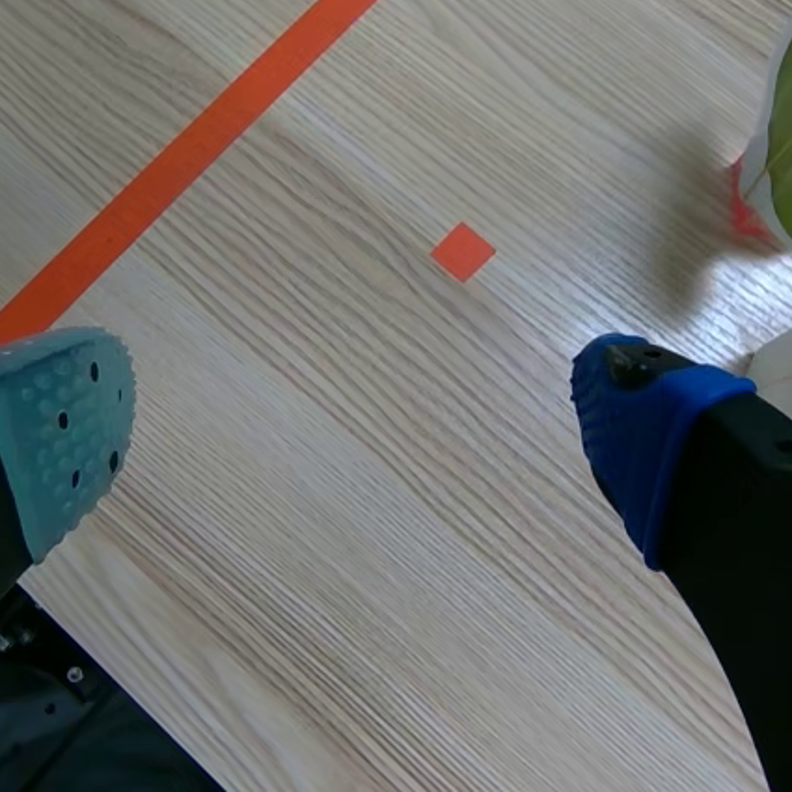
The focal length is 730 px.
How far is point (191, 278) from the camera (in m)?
0.303
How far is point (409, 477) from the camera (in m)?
0.288
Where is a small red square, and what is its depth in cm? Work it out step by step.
Location: (461, 252)
Opposite edges: (447, 236), (478, 268)
Span in pixels = √((478 - 447)² + (268 - 236)²) = 45 px
Physical span ≈ 1.9 cm
Depth = focal length × physical span / span in pixels = 730 × 1.9 / 45 = 30.8 cm
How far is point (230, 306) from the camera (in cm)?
30.1
